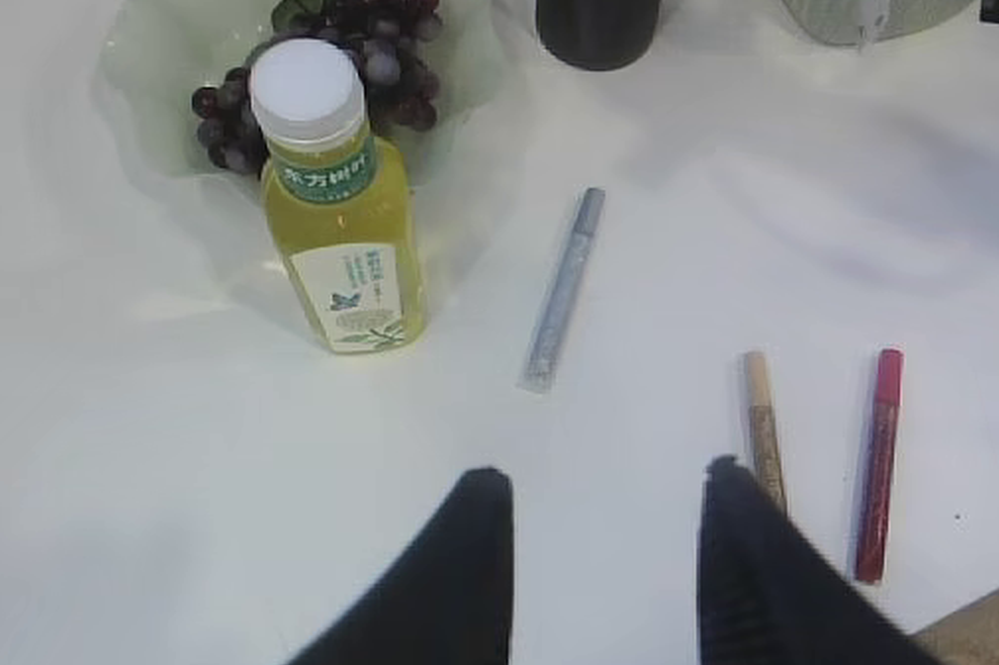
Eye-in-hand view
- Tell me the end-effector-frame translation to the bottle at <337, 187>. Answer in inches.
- left 4.2 in, down 1.3 in, forward 11.0 in
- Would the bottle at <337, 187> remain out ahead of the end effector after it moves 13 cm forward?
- yes
